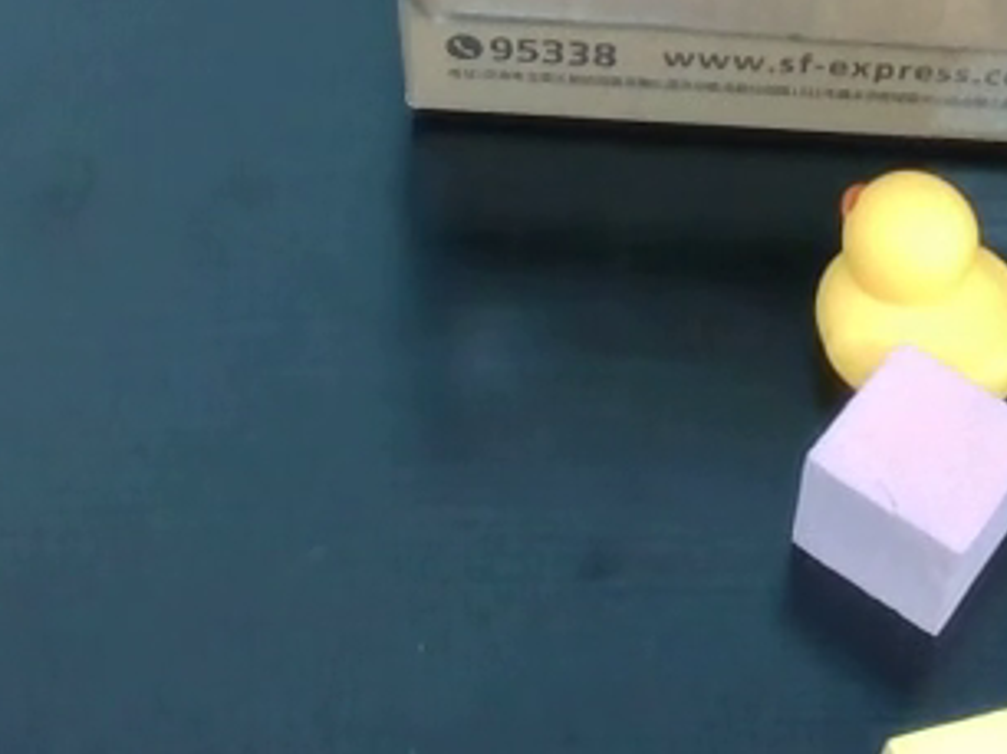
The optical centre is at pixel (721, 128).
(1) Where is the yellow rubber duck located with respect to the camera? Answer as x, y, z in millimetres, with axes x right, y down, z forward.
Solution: (43, 34, 438)
